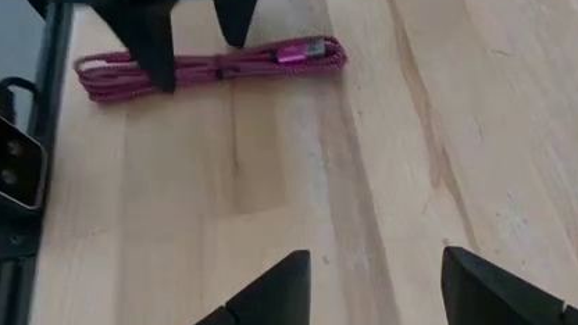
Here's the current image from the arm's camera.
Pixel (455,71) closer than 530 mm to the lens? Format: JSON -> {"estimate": true}
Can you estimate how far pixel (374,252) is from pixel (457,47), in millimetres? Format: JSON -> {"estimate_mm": 150}
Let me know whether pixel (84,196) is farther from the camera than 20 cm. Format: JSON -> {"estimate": true}
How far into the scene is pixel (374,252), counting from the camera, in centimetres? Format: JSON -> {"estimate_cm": 22.7}
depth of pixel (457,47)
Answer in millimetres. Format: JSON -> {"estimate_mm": 286}
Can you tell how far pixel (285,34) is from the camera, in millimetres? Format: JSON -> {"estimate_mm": 313}
